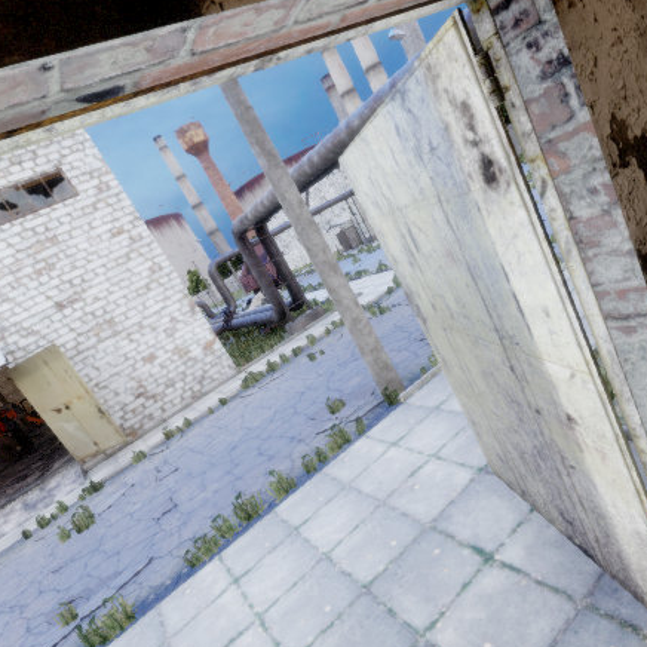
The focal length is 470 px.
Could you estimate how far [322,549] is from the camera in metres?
5.91

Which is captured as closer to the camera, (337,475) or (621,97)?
(621,97)

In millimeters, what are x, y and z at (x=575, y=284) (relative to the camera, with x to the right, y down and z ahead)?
(1160, -176, 2086)

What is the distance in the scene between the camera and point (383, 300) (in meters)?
18.4

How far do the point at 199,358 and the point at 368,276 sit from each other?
10.8 metres

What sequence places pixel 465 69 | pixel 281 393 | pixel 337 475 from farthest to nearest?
1. pixel 281 393
2. pixel 337 475
3. pixel 465 69

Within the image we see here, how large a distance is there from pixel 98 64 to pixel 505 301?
91.2 inches

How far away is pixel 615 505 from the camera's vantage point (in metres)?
2.70

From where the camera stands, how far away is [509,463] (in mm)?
4441

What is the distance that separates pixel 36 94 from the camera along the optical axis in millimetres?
1111

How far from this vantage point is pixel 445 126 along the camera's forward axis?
7.96 feet

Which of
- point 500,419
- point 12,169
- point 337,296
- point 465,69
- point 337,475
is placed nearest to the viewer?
point 465,69

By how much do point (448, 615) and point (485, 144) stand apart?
3937 millimetres

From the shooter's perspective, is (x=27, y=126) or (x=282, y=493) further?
(x=282, y=493)

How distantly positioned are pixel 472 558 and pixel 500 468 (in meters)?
0.98

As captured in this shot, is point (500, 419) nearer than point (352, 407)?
Yes

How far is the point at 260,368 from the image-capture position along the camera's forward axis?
729 inches

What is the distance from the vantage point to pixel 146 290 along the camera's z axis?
18993 millimetres

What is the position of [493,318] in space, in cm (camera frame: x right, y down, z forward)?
(114, -3, 305)

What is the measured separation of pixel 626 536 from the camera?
2.76 metres

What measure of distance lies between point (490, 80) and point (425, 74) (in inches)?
20.8

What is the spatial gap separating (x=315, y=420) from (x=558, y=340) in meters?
8.23

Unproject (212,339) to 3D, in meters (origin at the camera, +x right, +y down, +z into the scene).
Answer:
(-4.37, 0.73, 19.88)
